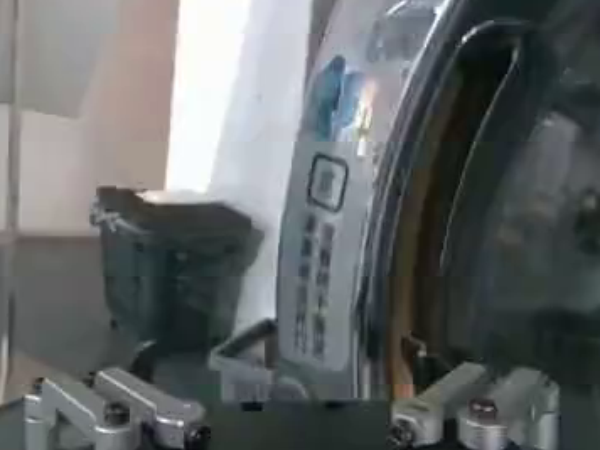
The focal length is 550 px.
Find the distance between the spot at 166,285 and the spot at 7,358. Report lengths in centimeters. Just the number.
42.2

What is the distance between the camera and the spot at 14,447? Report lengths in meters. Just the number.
0.978

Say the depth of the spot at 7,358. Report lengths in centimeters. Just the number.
127.7

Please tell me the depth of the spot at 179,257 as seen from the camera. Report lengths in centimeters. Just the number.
145.1

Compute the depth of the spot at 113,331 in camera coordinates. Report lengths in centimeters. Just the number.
164.3

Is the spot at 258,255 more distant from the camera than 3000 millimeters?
no

